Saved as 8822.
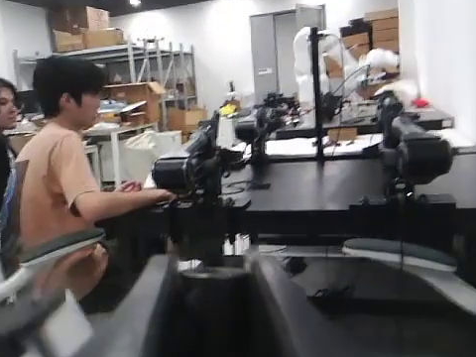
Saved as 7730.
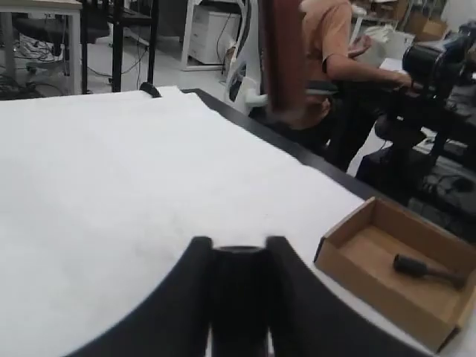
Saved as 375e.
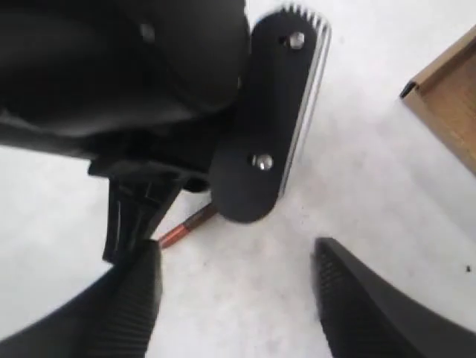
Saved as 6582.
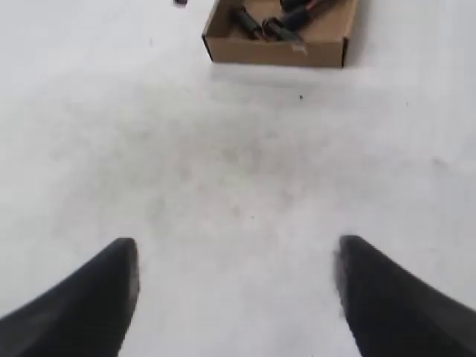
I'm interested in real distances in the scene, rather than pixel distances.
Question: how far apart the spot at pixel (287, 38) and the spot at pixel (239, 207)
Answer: about 0.20 m

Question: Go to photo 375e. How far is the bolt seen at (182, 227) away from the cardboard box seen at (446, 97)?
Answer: about 0.21 m

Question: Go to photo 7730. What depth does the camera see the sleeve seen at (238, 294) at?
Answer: about 0.10 m

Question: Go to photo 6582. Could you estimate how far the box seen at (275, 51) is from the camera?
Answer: about 0.38 m

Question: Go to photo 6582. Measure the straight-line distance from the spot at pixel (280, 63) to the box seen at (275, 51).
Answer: about 0.02 m

